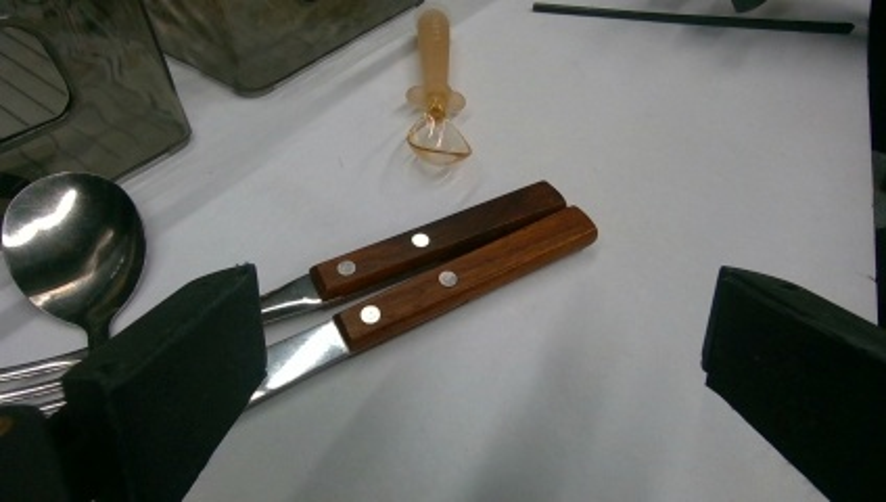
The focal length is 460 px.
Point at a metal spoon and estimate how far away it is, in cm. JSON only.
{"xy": [76, 245], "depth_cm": 13.6}
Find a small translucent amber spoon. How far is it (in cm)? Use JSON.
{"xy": [437, 143], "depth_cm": 20.2}
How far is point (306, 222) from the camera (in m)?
0.168
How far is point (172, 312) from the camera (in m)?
0.067
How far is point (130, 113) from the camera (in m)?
0.159
